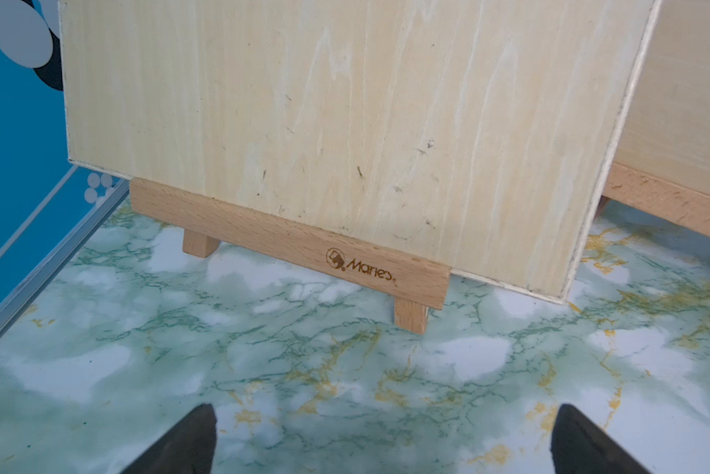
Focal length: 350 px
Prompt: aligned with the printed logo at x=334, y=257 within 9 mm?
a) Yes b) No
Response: b)

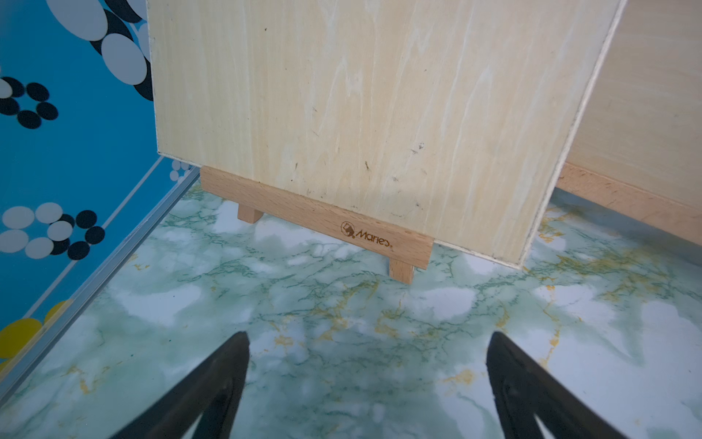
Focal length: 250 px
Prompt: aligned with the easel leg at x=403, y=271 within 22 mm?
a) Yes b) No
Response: b)

